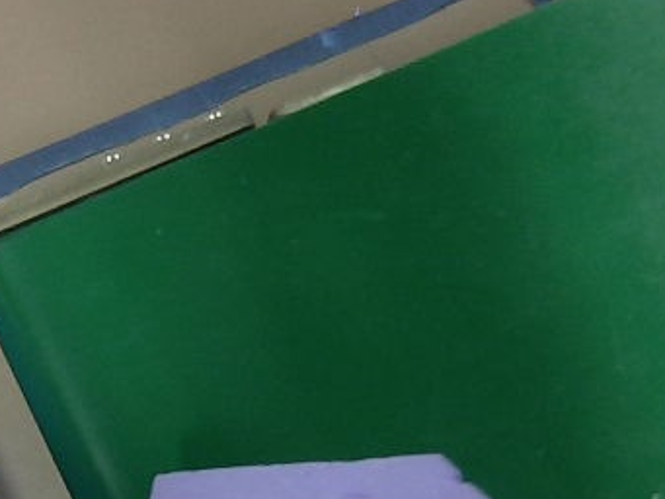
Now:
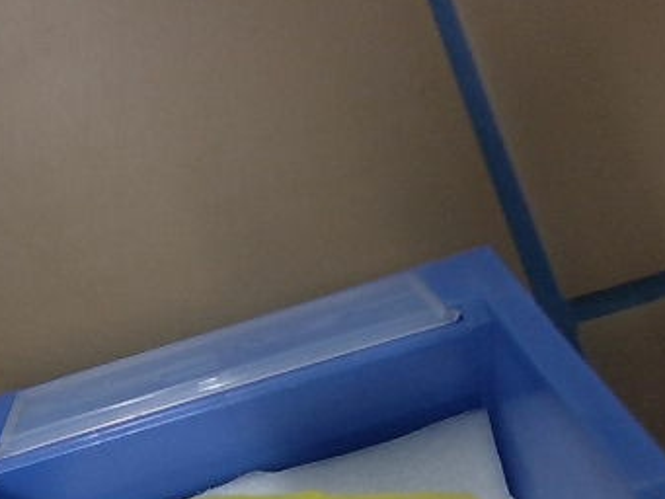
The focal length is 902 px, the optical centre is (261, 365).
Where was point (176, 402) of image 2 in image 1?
out of view
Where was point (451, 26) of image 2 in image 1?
out of view
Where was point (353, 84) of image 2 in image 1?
out of view
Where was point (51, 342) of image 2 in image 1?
out of view
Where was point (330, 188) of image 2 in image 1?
out of view
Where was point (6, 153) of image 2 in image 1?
out of view
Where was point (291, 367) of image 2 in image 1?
out of view
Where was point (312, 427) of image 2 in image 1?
out of view
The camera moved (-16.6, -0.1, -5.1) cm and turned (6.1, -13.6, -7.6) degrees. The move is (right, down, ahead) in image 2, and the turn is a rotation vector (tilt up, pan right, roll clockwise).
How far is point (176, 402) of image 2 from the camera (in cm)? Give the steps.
Match in image 1: out of view, so can't triangulate
Estimated depth ≈ 29.3 cm
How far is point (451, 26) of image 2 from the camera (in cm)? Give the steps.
Match in image 1: out of view, so can't triangulate
Estimated depth ≈ 38.4 cm
